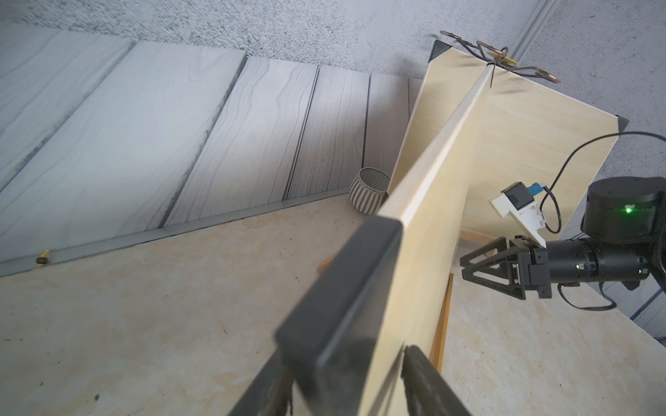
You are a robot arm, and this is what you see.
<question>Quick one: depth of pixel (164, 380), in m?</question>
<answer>Around 0.257 meters</answer>
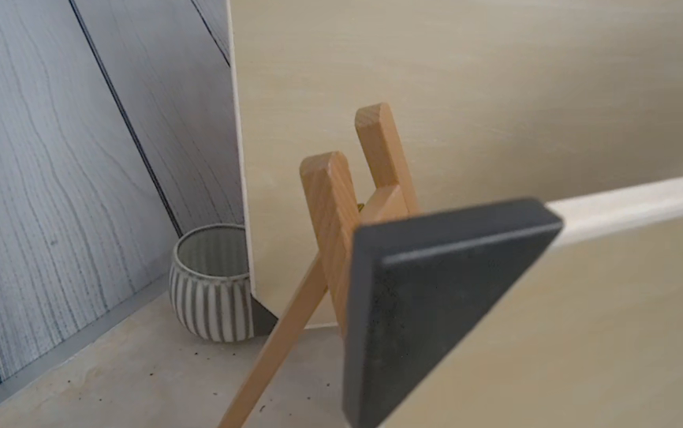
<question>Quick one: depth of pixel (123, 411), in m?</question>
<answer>Around 0.405 meters</answer>
